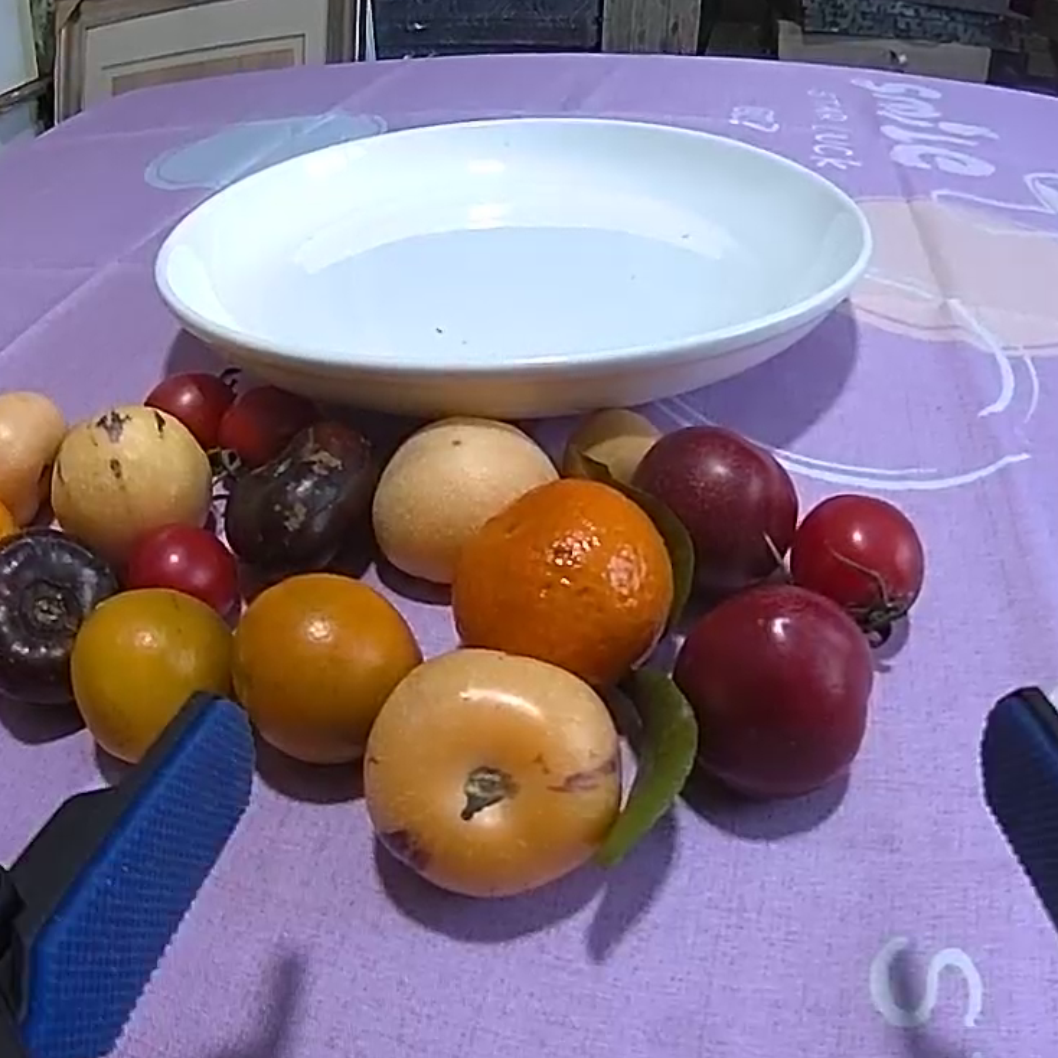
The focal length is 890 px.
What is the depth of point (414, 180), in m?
0.40
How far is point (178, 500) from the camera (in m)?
0.20
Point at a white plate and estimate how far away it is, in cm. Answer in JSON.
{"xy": [472, 267], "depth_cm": 33.9}
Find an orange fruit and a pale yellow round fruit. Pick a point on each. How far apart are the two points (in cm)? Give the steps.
Orange fruit: at (568, 580), depth: about 16.6 cm
Pale yellow round fruit: at (456, 474), depth: about 20.6 cm
Gap across the image: about 3.4 cm
Depth gap = 20.6 - 16.6 = 4.0 cm
Straight-line distance = sqrt(gap across the image^2 + depth gap^2) = sqrt(3.4^2 + 4.0^2) = 5.2 cm
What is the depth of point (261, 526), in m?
0.20
